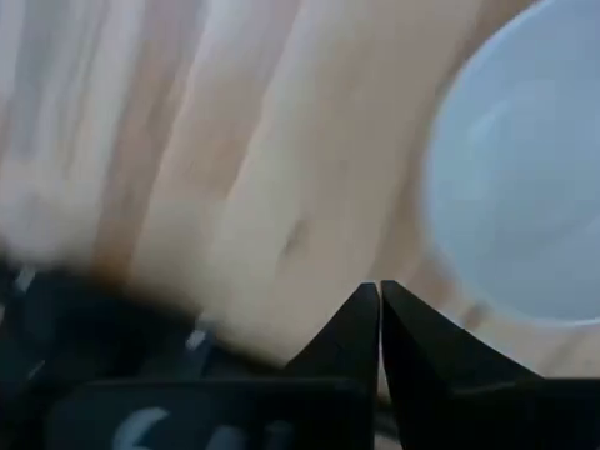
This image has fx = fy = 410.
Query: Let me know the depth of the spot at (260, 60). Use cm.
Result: It's about 23cm away.
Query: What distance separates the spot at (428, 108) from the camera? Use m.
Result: I'd say 0.23m.
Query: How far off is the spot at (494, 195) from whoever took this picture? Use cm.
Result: Roughly 23cm.
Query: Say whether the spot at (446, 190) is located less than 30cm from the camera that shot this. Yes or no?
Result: yes
